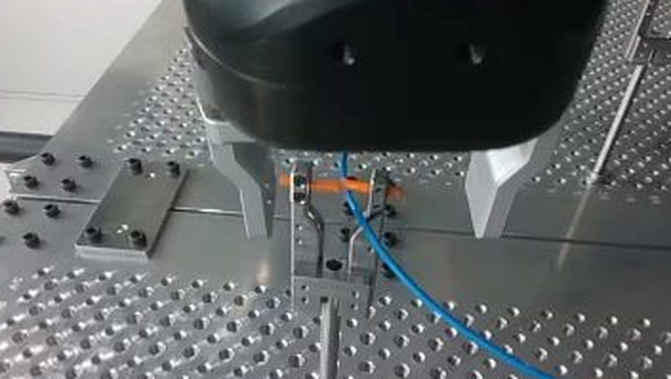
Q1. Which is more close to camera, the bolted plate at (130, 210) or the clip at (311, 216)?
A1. the clip

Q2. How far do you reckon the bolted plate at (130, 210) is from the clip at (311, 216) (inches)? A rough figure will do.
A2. 10 in

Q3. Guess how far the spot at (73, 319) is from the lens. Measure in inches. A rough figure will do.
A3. 14 in

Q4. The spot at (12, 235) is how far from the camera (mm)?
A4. 398 mm

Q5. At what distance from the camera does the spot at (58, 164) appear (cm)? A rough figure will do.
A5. 46 cm

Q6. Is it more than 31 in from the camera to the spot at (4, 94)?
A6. yes

